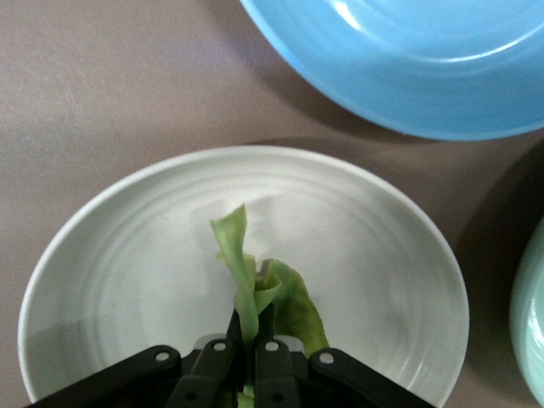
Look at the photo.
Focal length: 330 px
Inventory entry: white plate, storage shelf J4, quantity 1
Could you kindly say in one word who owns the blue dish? Unknown
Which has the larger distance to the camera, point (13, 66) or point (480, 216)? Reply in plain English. My answer is point (480, 216).
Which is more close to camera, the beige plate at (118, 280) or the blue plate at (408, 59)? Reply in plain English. The blue plate sits closer.
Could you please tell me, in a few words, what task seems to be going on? Picking up or placing something leafy
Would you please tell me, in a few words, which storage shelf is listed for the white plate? Shelf J4
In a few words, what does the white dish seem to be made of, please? Glazed ceramic or smooth plastic
